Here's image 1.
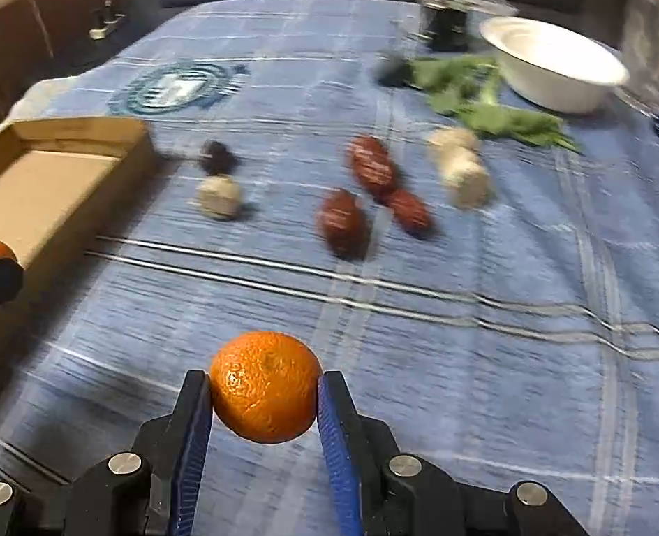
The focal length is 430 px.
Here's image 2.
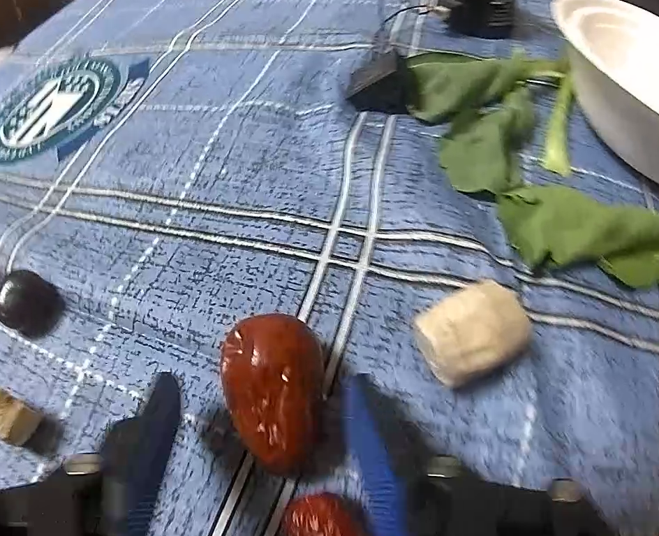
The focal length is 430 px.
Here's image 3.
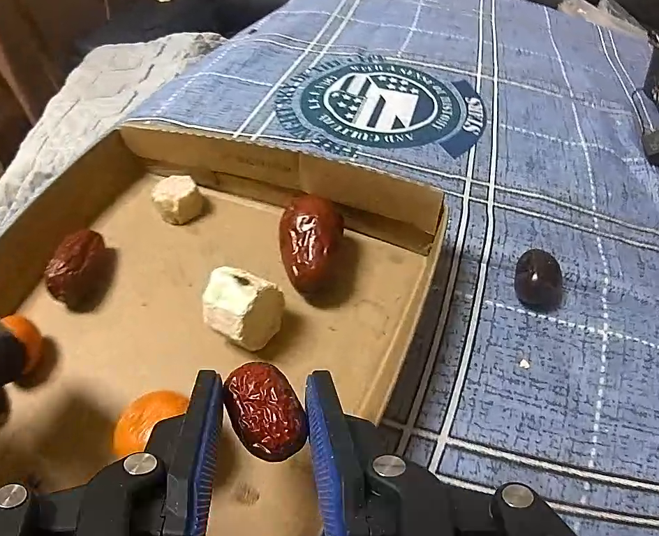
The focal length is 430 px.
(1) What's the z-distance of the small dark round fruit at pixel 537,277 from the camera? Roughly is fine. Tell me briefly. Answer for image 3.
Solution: The camera is 18 centimeters from the small dark round fruit at pixel 537,277.
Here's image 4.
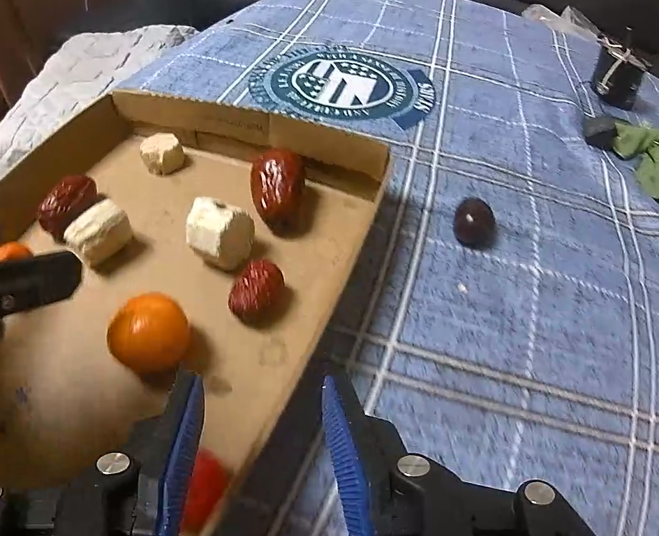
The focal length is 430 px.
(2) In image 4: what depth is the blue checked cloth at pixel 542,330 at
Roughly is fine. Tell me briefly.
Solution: 20 centimeters.
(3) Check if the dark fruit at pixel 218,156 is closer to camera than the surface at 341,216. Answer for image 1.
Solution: no
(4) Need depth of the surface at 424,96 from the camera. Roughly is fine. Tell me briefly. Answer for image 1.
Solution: Roughly 35 centimeters.
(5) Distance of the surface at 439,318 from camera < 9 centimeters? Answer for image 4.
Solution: no
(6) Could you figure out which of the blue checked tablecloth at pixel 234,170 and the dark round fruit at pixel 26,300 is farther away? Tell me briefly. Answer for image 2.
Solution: It's the blue checked tablecloth.
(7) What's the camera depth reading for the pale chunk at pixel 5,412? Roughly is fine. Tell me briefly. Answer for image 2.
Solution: Estimated at 11 centimeters.
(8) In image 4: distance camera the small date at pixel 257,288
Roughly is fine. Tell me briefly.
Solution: I'd say 18 centimeters.
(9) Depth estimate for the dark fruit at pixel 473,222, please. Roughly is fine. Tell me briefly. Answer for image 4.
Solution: Approximately 22 centimeters.
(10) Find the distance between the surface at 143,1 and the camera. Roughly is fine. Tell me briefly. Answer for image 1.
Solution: It's about 129 centimeters away.
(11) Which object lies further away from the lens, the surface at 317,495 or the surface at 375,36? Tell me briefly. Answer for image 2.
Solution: I think the surface at 375,36.
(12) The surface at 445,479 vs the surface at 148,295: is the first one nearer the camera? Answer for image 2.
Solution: yes
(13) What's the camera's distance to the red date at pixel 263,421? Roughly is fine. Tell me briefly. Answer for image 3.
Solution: Looks like 11 centimeters.
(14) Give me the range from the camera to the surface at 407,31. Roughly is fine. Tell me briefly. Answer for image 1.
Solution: Somewhere near 47 centimeters.
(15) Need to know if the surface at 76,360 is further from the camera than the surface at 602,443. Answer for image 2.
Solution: yes
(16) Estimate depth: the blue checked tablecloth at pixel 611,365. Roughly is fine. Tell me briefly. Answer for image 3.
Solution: 17 centimeters from the camera.
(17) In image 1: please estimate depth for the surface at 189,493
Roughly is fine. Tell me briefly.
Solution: I'd say 7 centimeters.
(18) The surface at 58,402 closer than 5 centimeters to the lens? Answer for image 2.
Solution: no
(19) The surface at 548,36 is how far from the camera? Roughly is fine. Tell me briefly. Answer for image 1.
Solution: 37 centimeters, roughly.
